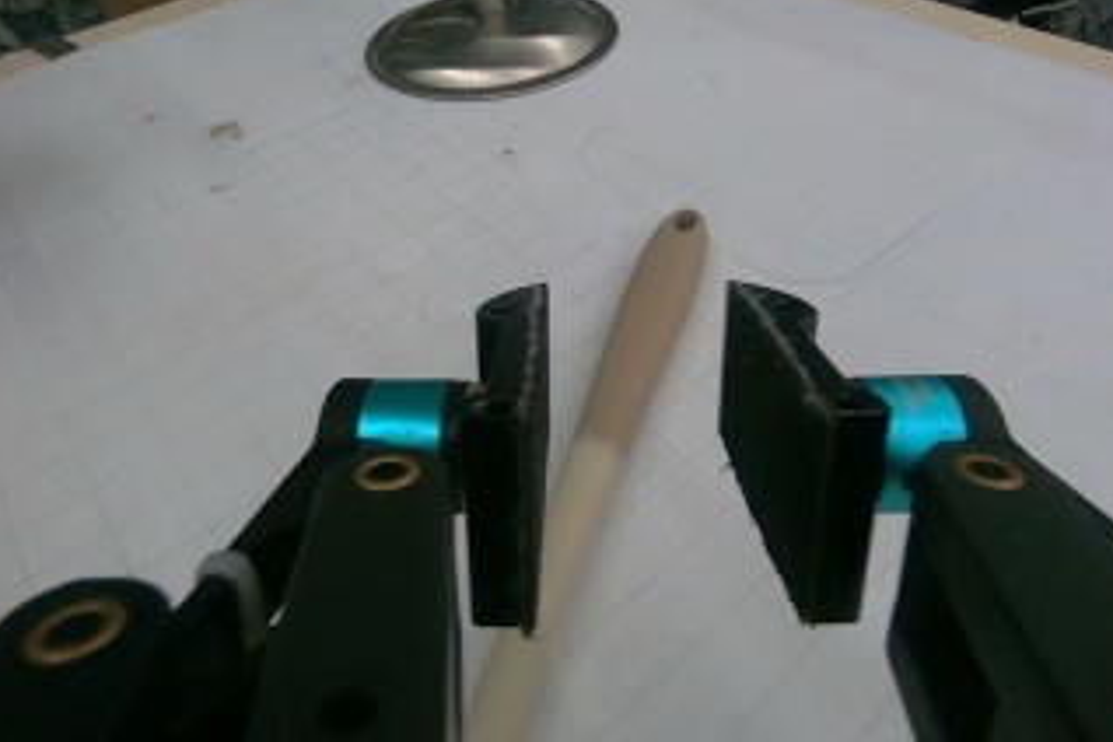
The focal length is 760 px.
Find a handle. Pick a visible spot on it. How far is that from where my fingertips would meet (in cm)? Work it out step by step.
Where the fingertips would meet: at (619, 365), depth ≈ 11.2 cm
Handle: at (656, 302), depth ≈ 25.3 cm
Forward = object depth - fingertip depth = 25.3 - 11.2 = 14.1 cm
Right of the fingertips ≈ 2.3 cm
Down from the fingertips ≈ -1.2 cm
Distance = sqrt(forward^2 + right^2 + down^2) = sqrt(14.1^2 + 2.3^2 + (-1.2)^2) = 14.3 cm
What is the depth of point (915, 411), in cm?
7.6
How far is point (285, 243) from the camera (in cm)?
31.9
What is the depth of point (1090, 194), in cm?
29.8
